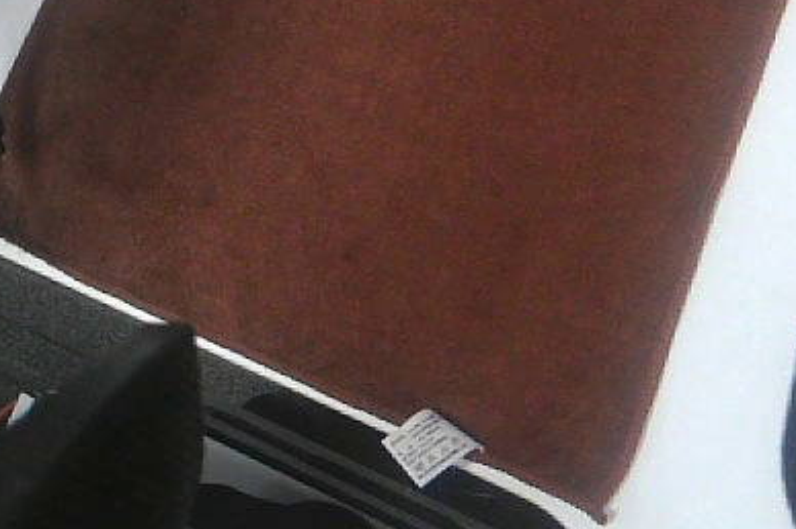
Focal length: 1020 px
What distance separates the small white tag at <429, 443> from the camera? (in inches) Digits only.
16.6
